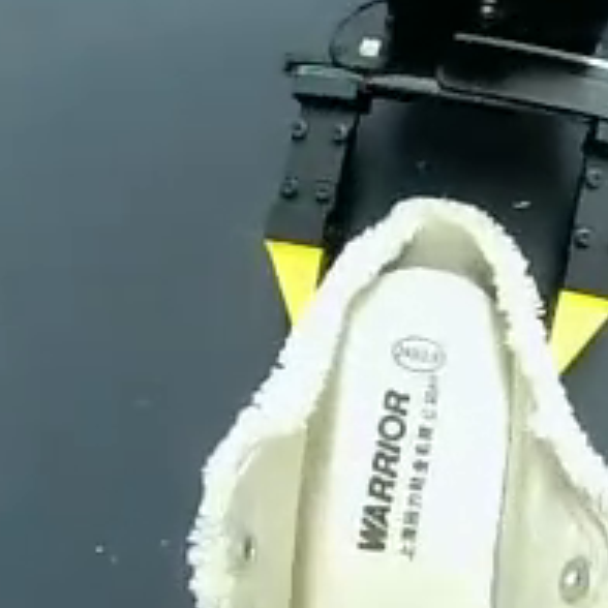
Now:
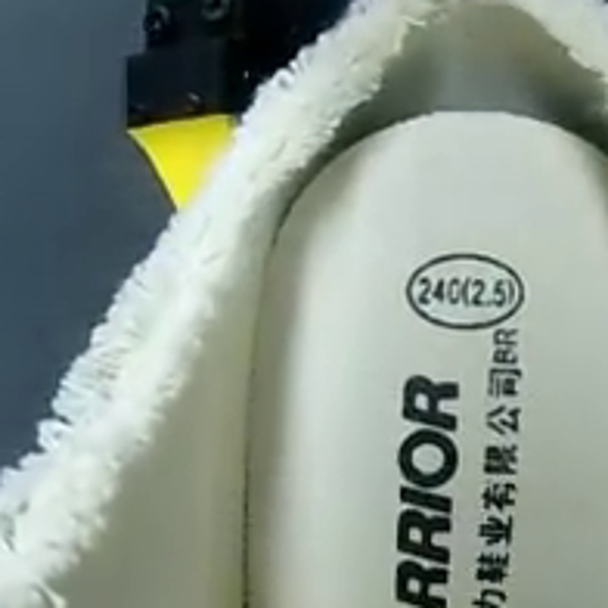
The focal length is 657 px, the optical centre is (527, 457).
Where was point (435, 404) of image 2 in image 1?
[398, 404]
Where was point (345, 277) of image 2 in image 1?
[361, 339]
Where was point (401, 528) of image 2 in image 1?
[375, 459]
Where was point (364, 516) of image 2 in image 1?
[353, 450]
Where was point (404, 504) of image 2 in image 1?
[378, 448]
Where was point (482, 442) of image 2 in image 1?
[417, 423]
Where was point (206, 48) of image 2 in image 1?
[314, 210]
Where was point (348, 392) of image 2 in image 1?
[355, 392]
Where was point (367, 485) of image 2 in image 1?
[357, 436]
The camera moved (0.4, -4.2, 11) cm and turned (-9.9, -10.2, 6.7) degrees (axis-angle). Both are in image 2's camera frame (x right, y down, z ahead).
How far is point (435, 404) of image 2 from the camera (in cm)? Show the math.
Same point in image 1: (398, 404)
Lens distortion: small
Without the rotation = (398, 404) rotated by (9.9, 10.2, -6.7) degrees = (503, 298)
Parallax in y = 298 - 404 = -106 px
Pixels from centre = 298 - 457 = -159 px
Depth = (focal length × move down - pixels from centre × move ahead) / parallax = (657 × (-4.2) - (-159) × 11) / (-106) = (-2759.4 - (-1749)) / (-106) = -1010.4 / (-106) = 9.5 cm
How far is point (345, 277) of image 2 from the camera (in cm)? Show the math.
Same point in image 1: (361, 339)
Lens distortion: too large to triangulate
Depth ≈ 9.7 cm
